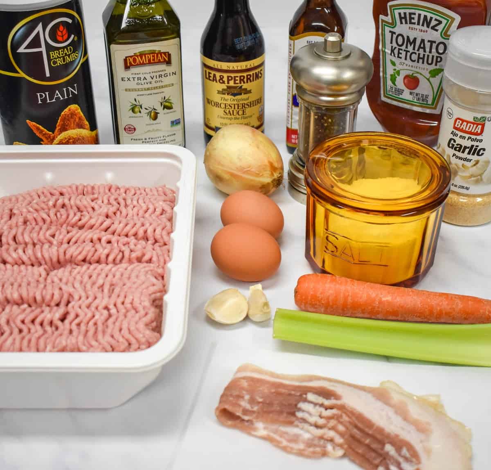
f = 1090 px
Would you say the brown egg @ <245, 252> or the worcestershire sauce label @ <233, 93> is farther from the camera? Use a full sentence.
Comparing the brown egg @ <245, 252> with the worcestershire sauce label @ <233, 93>, the object at greater depth is the worcestershire sauce label.
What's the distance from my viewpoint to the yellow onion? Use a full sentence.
The yellow onion is at a depth of 967 millimetres.
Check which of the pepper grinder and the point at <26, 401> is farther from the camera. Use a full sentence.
Of the pepper grinder and the point at <26, 401>, the camera is farther from the pepper grinder.
